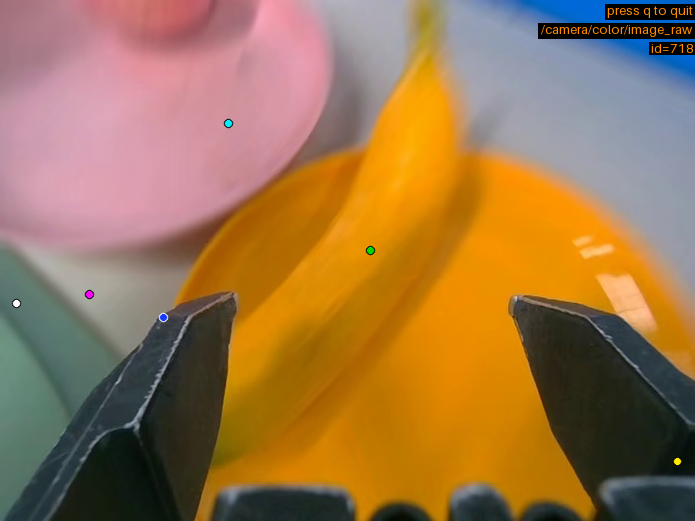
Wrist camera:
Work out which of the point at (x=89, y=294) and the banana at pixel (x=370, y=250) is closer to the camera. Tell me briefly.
the banana at pixel (x=370, y=250)

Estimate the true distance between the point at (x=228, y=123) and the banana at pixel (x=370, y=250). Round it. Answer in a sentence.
I get 0.12 metres.

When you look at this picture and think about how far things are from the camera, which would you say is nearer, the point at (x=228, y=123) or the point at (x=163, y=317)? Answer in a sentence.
Pretty sure it's the point at (x=163, y=317).

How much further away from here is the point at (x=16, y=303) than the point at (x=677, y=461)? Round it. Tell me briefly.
0.12 metres behind.

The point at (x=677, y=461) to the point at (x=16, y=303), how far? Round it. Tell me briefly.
Around 0.22 metres.

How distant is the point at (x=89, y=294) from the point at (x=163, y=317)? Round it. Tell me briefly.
roughly 0.13 metres

